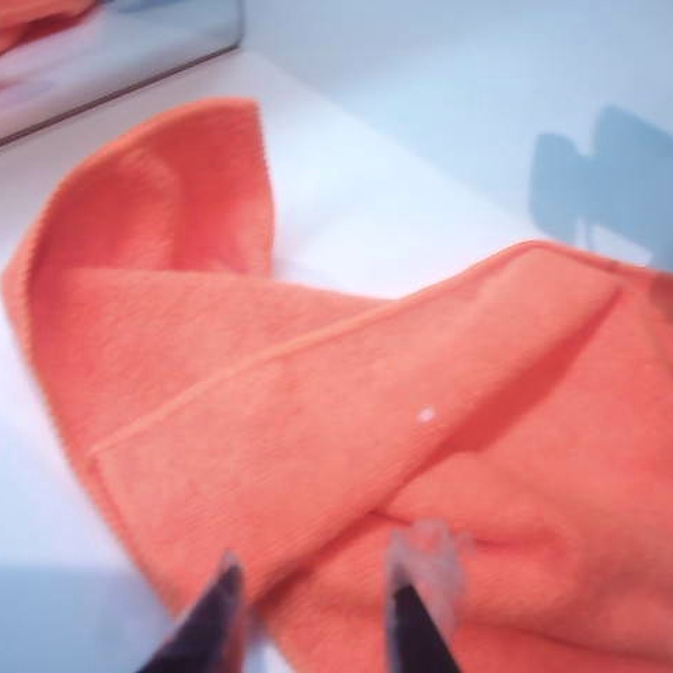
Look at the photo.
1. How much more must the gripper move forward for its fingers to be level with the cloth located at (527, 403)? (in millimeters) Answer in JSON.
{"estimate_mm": 142}
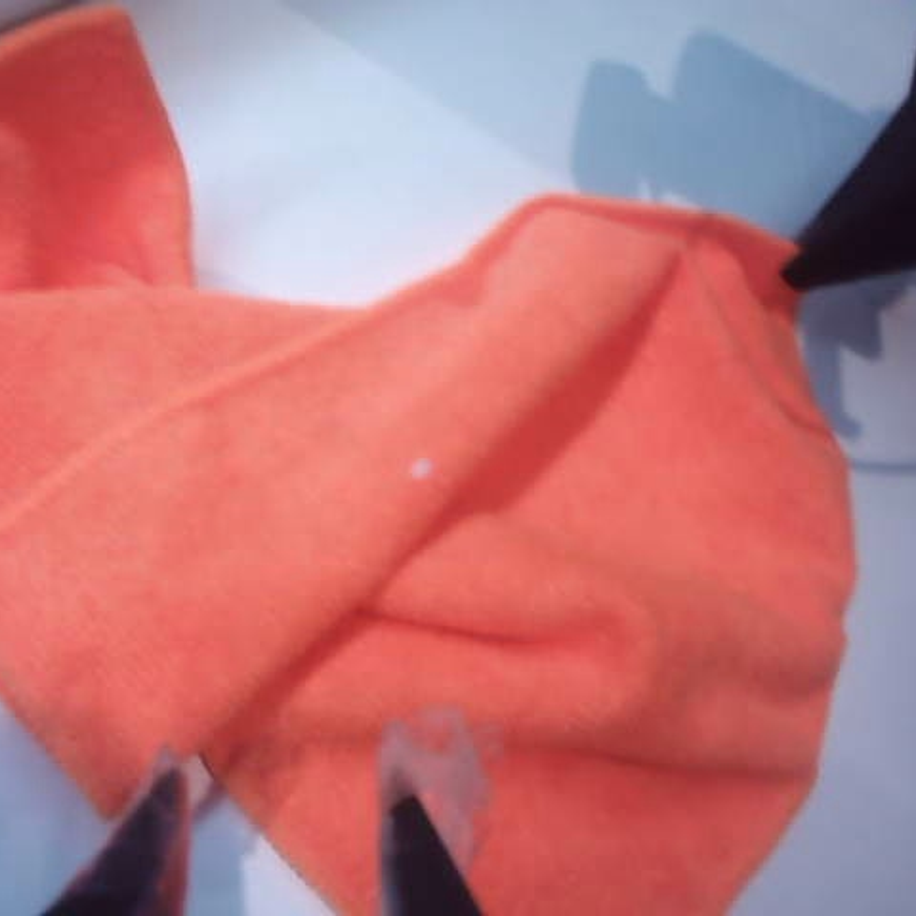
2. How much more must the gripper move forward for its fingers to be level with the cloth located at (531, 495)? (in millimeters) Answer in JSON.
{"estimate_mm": 131}
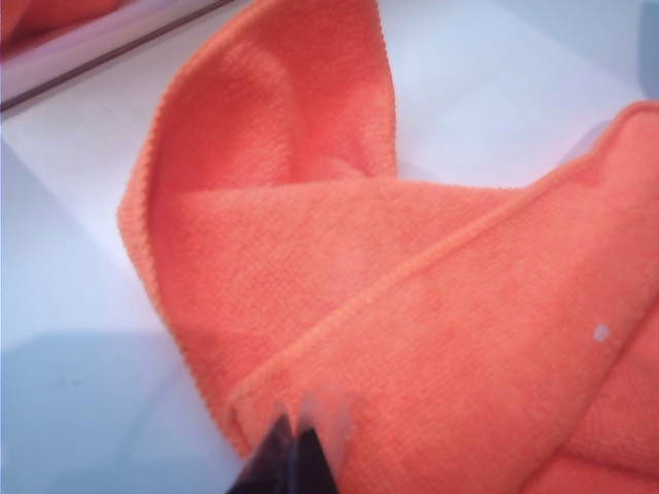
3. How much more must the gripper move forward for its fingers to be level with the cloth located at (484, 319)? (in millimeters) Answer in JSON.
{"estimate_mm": 41}
